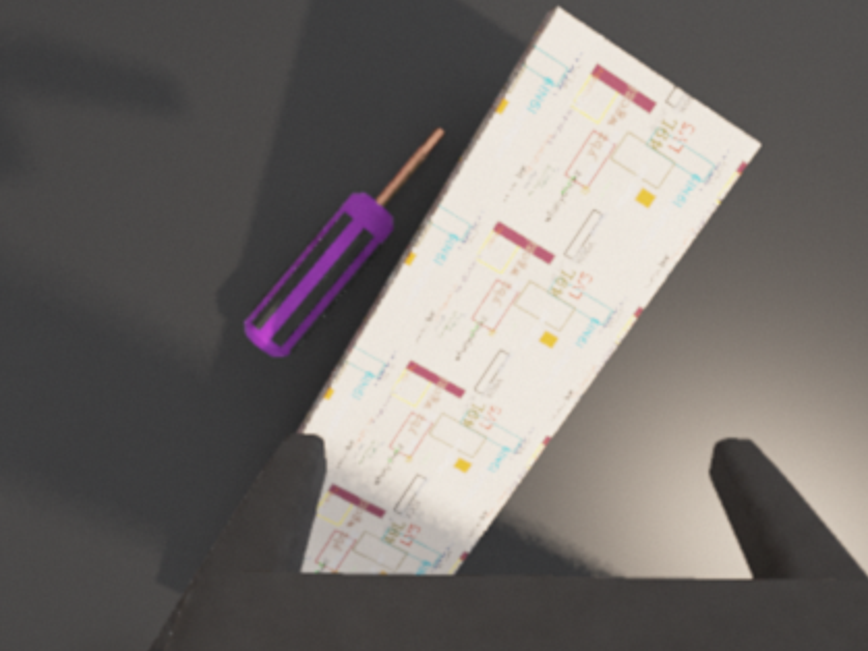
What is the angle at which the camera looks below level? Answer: roughly 81°
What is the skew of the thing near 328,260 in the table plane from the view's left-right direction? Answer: roughly 50°
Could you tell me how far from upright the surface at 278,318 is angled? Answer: roughly 82°
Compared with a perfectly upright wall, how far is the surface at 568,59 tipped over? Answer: roughly 75°
